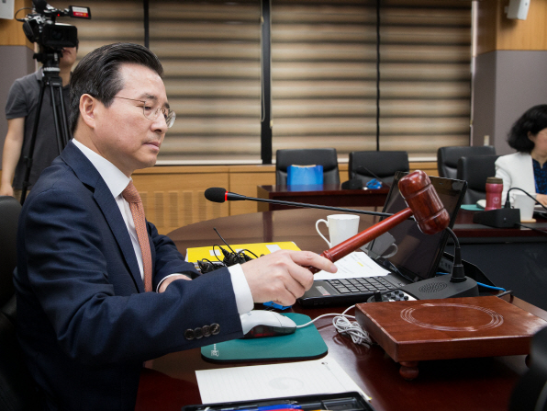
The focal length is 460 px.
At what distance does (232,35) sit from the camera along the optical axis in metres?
5.07

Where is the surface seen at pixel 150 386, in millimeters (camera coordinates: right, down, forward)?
(-189, 280, 714)

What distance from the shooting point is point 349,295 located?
1.05 m

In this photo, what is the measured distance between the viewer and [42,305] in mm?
760

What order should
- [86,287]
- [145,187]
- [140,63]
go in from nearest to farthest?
[86,287], [140,63], [145,187]

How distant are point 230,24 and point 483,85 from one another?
2974 millimetres

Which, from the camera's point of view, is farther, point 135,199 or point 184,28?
point 184,28

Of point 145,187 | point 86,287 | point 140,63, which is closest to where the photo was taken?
point 86,287

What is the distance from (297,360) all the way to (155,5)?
499 cm

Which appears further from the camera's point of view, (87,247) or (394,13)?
(394,13)

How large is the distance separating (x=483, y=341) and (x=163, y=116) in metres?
0.77

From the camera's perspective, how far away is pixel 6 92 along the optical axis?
178 inches

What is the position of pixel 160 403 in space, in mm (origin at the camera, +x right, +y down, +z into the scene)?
(-163, 284, 664)

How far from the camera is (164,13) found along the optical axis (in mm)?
4968

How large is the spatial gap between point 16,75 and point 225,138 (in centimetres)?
214

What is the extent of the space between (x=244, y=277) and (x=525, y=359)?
0.49m

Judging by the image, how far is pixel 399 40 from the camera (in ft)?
17.4

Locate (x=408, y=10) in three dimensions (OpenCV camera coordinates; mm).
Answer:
(1564, -2248, 5294)

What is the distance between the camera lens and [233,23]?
199 inches

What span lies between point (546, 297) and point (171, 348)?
1.77 metres

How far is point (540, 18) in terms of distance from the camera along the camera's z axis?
200 inches

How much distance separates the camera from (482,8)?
5.25 m

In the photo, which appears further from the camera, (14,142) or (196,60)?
(196,60)
